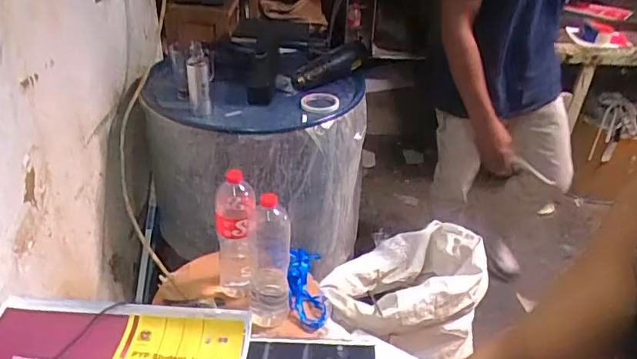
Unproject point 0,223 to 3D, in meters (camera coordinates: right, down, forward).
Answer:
(-0.520, 0.072, 0.834)

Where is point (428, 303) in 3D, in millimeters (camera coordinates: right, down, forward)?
(274, 310, 1274)

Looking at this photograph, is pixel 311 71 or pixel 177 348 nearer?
pixel 177 348

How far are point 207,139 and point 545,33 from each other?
1234 millimetres

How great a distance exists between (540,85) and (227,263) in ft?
3.914

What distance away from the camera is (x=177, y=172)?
127.6 cm

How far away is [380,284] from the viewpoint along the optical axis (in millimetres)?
1491

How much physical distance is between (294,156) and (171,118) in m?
0.287

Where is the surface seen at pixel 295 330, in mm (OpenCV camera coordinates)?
(-51, 327, 1105)

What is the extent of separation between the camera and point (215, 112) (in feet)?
3.863

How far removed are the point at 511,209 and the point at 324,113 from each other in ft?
3.738

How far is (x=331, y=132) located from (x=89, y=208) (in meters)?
0.582

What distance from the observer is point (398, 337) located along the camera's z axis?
129.9 cm

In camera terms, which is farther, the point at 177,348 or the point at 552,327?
the point at 177,348

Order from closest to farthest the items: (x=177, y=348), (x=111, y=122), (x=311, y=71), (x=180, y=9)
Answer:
(x=177, y=348)
(x=111, y=122)
(x=311, y=71)
(x=180, y=9)

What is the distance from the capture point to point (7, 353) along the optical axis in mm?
755

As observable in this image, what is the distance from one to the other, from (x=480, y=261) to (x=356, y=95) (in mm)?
562

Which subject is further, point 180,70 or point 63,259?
point 180,70

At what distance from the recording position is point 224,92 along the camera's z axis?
124.9cm

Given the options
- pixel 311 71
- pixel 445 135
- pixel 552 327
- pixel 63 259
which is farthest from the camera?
pixel 445 135

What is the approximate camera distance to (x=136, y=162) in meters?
1.413

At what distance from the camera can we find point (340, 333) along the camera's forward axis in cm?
113.6

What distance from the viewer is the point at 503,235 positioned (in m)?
2.107
